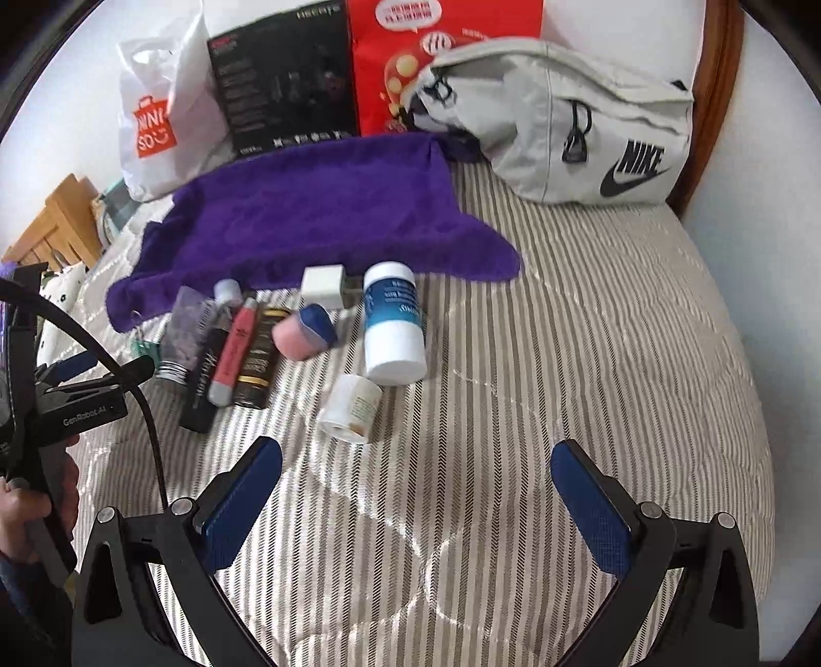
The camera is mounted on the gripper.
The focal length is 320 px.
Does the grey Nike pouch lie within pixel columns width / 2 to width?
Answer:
Yes.
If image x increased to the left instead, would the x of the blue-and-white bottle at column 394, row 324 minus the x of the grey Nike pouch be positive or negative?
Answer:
Positive.
